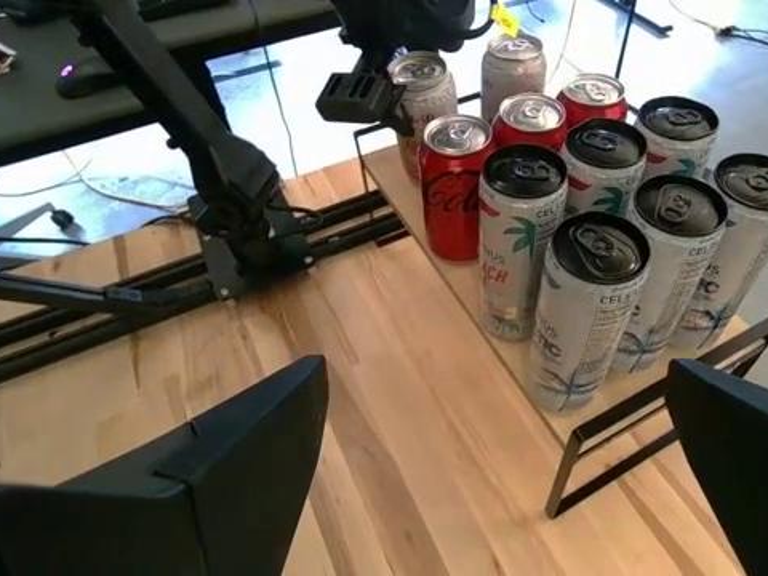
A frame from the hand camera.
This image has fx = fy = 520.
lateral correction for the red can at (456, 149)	left
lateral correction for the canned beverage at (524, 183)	right
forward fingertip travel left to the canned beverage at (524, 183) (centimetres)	23.0
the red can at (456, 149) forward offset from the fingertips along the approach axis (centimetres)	31.7
